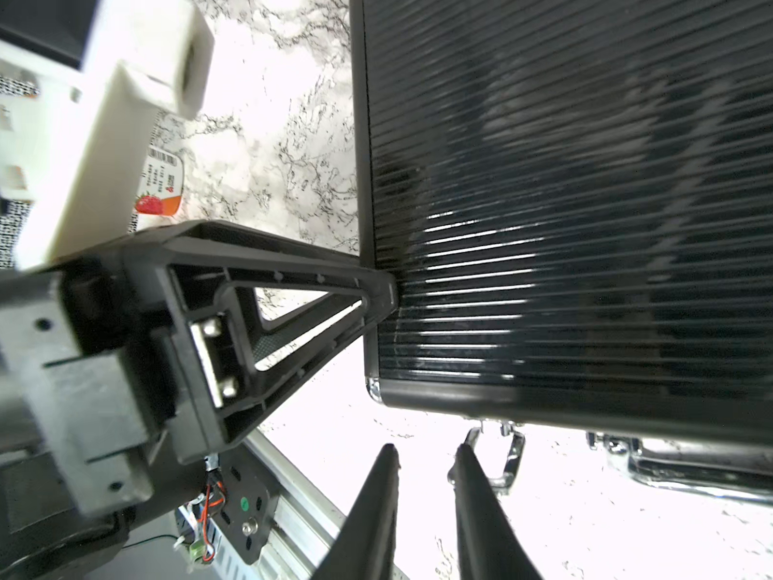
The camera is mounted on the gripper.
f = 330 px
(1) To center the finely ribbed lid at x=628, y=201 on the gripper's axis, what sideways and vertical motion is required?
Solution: Right 6.5 cm, then up 6.3 cm.
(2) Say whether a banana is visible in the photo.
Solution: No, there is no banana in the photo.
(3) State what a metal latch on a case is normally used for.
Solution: It is normally used to keep the case's lid fastened shut.
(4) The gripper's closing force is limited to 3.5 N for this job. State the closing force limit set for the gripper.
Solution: The gripper's closing force limit is 3.5 N.
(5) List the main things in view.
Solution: Ribbed black case, metal latch, metal handle, marbled surface, black gripper parts, wires, a printed label
